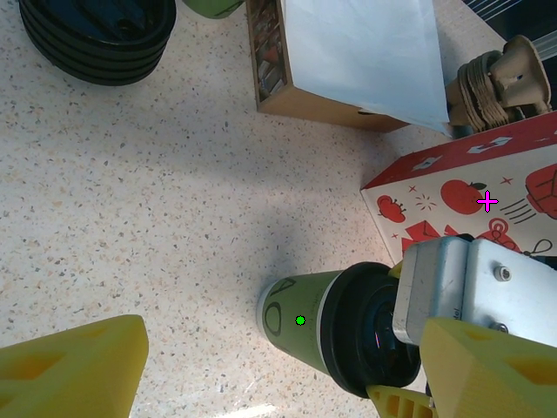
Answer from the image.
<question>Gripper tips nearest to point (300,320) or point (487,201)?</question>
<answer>Point (300,320)</answer>
